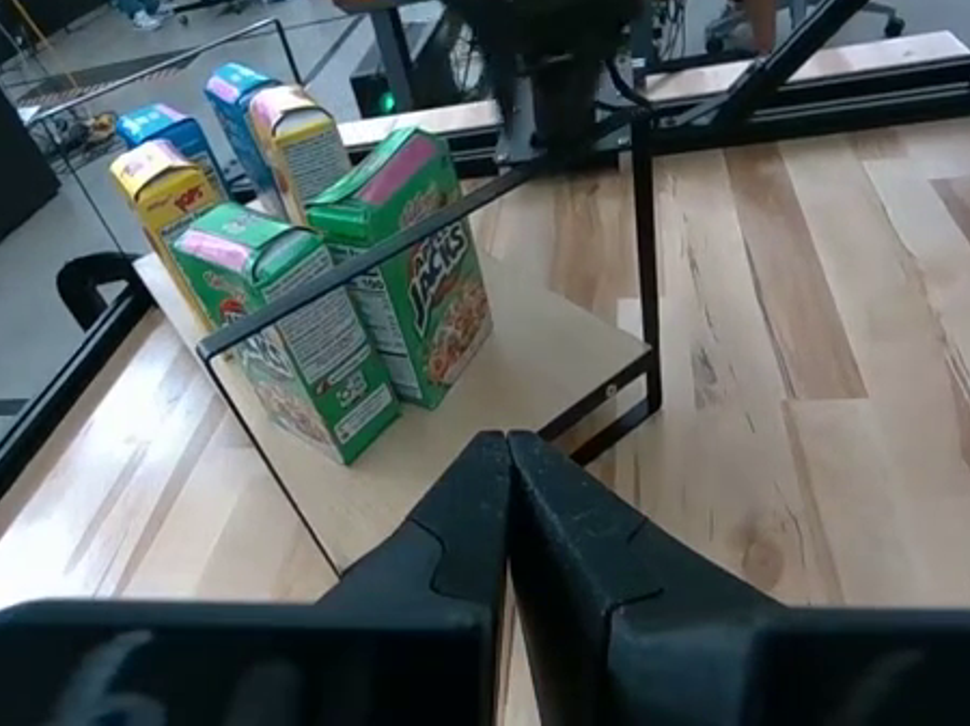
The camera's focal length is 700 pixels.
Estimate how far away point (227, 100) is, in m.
0.48
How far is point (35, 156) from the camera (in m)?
3.15
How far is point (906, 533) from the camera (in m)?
0.31
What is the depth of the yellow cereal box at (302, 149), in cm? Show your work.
Real size ~ 4.4 cm
Edges: (269, 163), (337, 135)
Apparent size = sqrt((337 - 269)**2 + (163 - 135)**2) = 74 px
Depth = focal length * real size / apparent size = 700 * 4.4 / 74 = 41.6 cm
